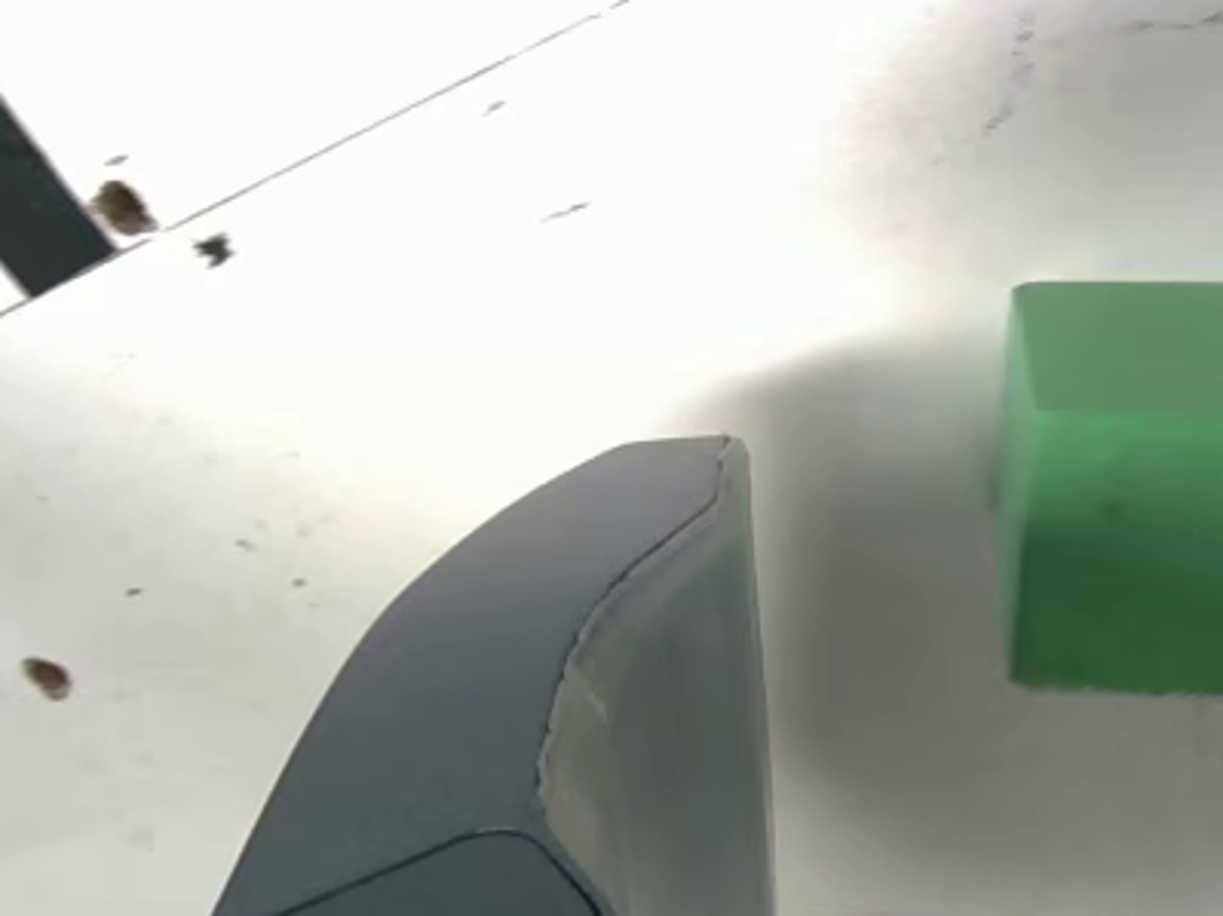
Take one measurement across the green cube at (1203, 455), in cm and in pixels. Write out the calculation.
Physical size ≈ 5.4 cm
Edges: (1203, 283), (1203, 696)
Size in pixels = 696 - 283 = 413 px
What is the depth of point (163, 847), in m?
0.26
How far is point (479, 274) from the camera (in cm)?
17.4
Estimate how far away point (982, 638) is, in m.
0.20
